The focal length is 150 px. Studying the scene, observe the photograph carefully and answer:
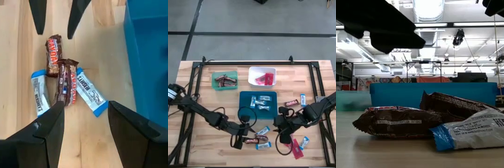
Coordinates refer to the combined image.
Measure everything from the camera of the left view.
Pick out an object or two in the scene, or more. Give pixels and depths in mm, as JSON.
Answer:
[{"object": "brown bar", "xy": [65, 81], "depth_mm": 253}]

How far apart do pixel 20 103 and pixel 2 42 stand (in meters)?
0.145

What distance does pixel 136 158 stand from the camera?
0.233ft

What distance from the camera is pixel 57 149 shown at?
3.20 inches

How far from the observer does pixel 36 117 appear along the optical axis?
0.898 ft

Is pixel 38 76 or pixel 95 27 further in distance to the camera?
pixel 95 27

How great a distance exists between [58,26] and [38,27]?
0.444ft

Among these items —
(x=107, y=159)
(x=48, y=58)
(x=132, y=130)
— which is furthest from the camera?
(x=48, y=58)

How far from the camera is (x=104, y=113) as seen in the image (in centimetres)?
27.2

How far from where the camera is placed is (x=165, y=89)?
0.278 m

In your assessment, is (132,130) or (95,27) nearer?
(132,130)

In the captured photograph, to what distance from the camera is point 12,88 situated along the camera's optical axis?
290 millimetres

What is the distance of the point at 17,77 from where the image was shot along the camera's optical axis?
0.971ft

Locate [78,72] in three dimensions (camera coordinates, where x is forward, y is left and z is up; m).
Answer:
(0.284, 0.011, 0.021)

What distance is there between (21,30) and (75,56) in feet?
0.455

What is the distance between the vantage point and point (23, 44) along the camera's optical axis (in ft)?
1.037

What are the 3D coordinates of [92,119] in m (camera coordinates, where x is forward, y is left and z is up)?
(0.270, -0.014, -0.063)

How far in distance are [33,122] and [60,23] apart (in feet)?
0.973
